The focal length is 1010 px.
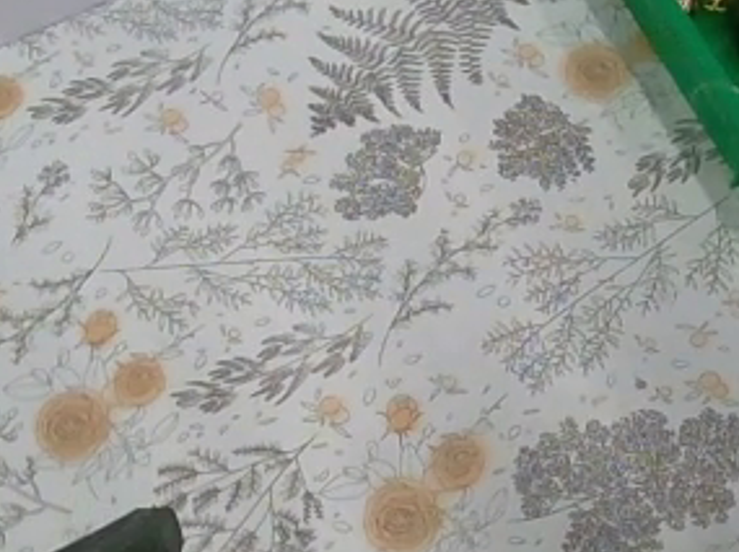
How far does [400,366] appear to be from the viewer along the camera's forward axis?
1.788ft

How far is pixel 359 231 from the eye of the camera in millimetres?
580

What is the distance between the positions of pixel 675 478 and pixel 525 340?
0.109 meters

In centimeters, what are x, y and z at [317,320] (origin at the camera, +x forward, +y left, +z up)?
(56.0, 2.7, -2.5)

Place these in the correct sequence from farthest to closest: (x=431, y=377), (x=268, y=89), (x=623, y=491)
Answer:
(x=268, y=89) → (x=431, y=377) → (x=623, y=491)

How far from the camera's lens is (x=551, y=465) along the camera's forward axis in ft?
1.688

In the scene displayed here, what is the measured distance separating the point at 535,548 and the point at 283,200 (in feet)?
0.793

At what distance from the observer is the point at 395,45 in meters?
0.629

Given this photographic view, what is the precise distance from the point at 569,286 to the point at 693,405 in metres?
0.094

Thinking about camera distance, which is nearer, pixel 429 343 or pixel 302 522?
pixel 302 522

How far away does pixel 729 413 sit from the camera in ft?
1.694

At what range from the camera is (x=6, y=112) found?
0.633 metres

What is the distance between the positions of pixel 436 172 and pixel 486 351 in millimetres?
112

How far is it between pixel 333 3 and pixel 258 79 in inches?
2.68

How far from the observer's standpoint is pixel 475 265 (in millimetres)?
565

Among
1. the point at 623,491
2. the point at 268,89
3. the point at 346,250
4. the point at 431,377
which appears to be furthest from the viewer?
the point at 268,89

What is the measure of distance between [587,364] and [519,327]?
42 millimetres

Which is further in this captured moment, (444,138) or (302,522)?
(444,138)

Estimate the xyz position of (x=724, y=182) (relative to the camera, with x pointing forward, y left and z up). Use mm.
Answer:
(572, -204, 53)

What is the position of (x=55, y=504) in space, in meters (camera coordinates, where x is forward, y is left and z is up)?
(0.532, 0.162, -0.119)

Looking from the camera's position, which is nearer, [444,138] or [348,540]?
[348,540]

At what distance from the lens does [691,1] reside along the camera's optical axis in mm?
592

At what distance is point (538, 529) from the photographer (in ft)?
1.646
